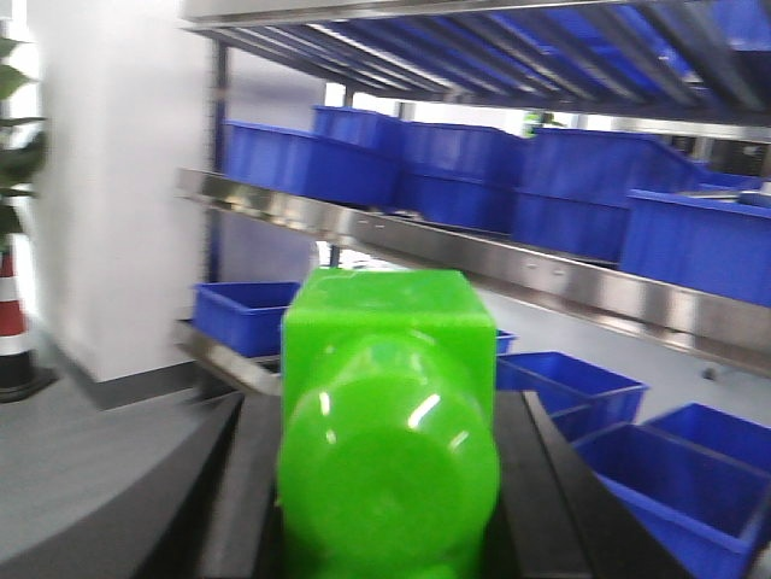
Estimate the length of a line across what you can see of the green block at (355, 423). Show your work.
Real span ≈ 3.1 cm
Opposite edges: (282, 423), (492, 423)
Apparent span = 492 − 282 = 210 px
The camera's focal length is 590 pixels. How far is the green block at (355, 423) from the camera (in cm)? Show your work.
Depth = focal length × real span / apparent span = 590 × 3.1 / 210 = 8.7 cm
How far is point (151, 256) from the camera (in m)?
2.213
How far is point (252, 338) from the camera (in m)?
2.012
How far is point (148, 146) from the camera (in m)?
2.122
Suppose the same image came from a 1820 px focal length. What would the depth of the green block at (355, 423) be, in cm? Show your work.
Depth = focal length × real span / apparent span = 1820 × 3.1 / 210 = 26.9 cm
